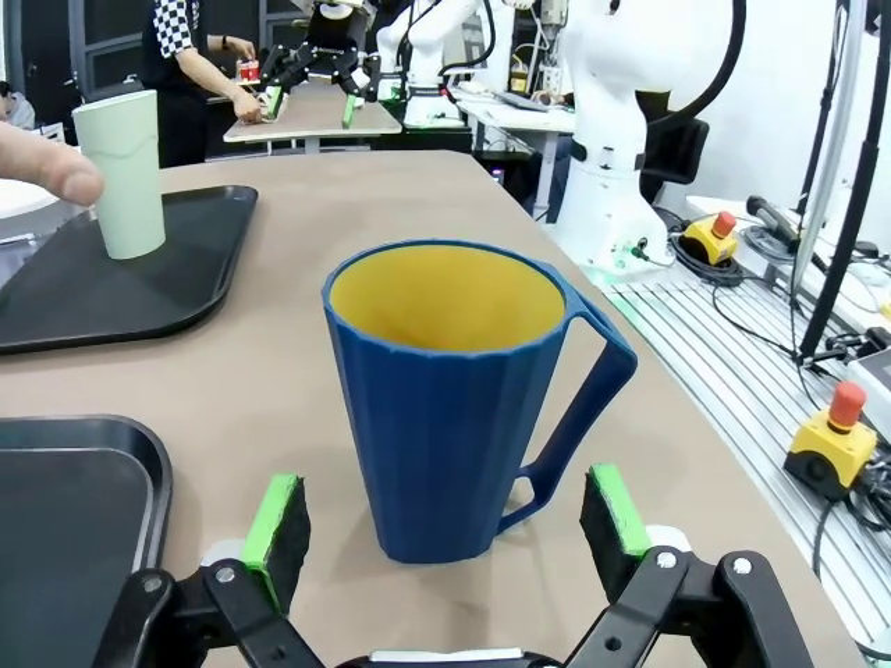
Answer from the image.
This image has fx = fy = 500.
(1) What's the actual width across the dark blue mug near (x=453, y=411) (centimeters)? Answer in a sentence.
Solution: The true width of the dark blue mug near (x=453, y=411) is 9.8 cm.
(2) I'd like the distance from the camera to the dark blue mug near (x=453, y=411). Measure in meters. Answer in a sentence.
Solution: Along the camera's viewing axis, the dark blue mug near (x=453, y=411) is 0.136 m out.
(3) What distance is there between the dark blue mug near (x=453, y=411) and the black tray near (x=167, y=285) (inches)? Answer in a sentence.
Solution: The 3D distance between the dark blue mug near (x=453, y=411) and the black tray near (x=167, y=285) comes to 13.4 in.
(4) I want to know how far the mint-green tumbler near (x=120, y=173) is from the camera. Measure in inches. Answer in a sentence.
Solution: The mint-green tumbler near (x=120, y=173) sits 14.9 in from the camera.
